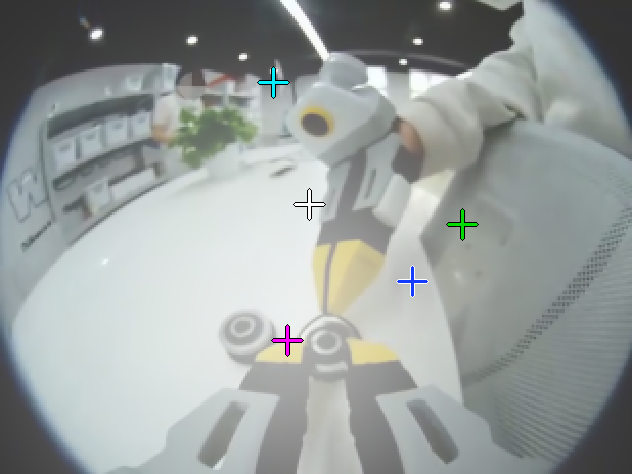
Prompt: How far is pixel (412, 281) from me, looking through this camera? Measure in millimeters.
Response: ~190 millimeters

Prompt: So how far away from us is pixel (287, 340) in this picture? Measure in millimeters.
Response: ~147 millimeters

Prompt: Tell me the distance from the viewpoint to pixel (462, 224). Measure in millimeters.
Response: ~215 millimeters

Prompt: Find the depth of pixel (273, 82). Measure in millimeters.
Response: ~3617 millimeters

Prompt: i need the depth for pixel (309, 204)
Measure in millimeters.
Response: ~378 millimeters

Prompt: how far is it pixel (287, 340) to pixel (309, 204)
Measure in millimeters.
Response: ~272 millimeters

